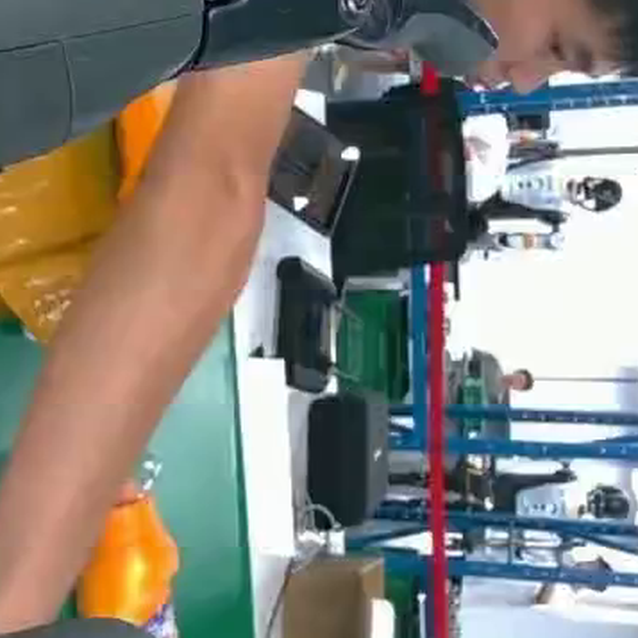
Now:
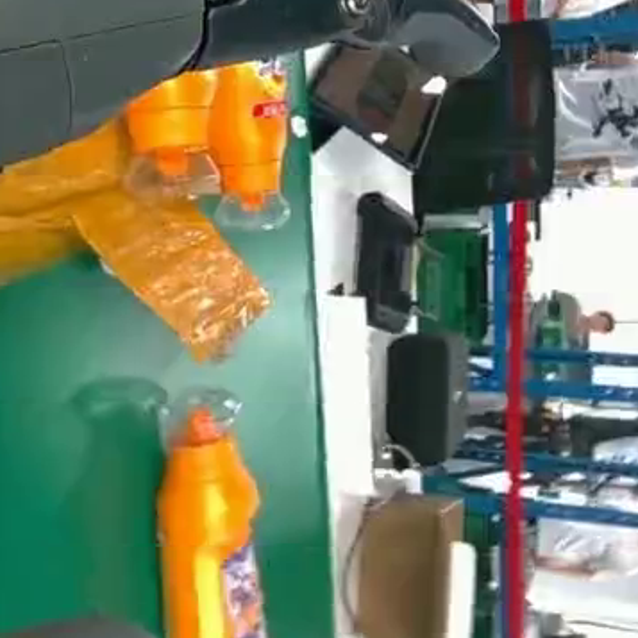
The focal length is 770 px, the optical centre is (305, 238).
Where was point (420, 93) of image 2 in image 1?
[337, 163]
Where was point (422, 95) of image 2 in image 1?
[339, 164]
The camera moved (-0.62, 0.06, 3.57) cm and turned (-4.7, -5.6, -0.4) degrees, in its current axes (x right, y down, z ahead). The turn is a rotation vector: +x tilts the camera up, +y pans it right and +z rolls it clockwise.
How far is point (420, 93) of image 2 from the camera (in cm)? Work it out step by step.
Match in image 1: (337, 163)
Lens distortion: small
Corrected for the turn = (337, 163) rotated by (4.7, 5.6, 0.4) degrees = (415, 98)
Parallax in x = 415 − 420 = -5 px, too small to triangulate
Depth by eye ≈ 100.1 cm
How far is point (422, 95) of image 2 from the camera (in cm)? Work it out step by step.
Match in image 1: (339, 164)
Lens distortion: small
Corrected for the turn = (339, 164) rotated by (4.7, 5.6, 0.4) degrees = (417, 99)
Parallax in x = 417 − 422 = -5 px, too small to triangulate
Depth by eye ≈ 100.5 cm
